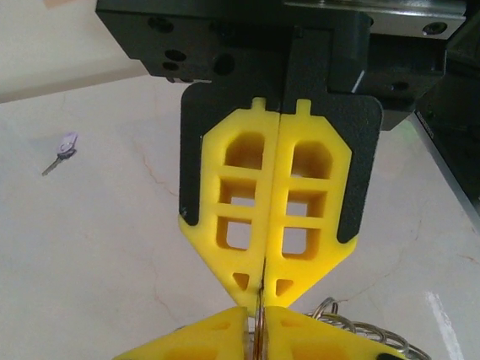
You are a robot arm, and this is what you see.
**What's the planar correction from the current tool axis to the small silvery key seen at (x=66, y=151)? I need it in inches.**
10.0 in left, then 2.5 in down

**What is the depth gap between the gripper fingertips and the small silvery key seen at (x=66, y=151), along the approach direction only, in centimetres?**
36.2 cm

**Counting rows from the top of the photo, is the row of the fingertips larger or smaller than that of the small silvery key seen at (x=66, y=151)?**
larger

